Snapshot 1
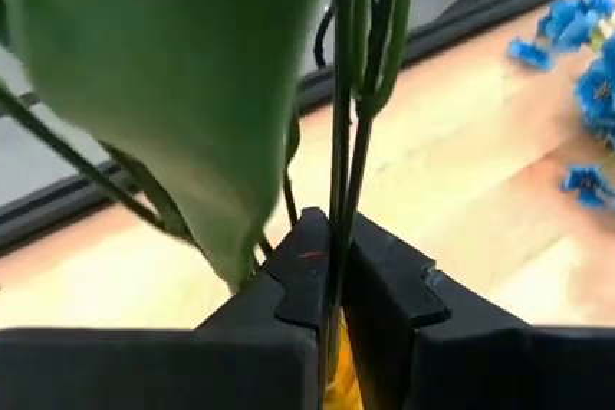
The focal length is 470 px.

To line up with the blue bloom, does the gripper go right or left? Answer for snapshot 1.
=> right
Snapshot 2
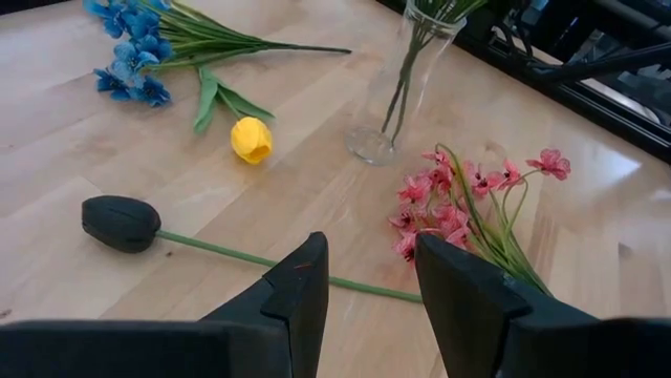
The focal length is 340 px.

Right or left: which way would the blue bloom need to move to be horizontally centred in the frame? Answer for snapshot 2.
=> right
